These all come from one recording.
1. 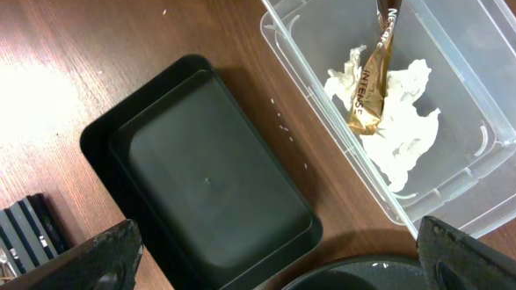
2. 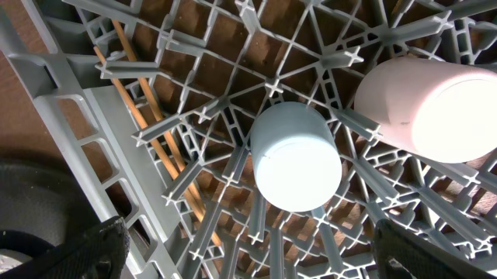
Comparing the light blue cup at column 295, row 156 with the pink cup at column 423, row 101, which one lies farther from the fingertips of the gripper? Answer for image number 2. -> The pink cup
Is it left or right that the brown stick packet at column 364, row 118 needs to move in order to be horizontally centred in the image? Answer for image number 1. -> Left
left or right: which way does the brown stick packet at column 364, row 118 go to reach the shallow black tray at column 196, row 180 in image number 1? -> Left
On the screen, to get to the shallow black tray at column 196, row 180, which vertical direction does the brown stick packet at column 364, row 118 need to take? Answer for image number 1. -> Down
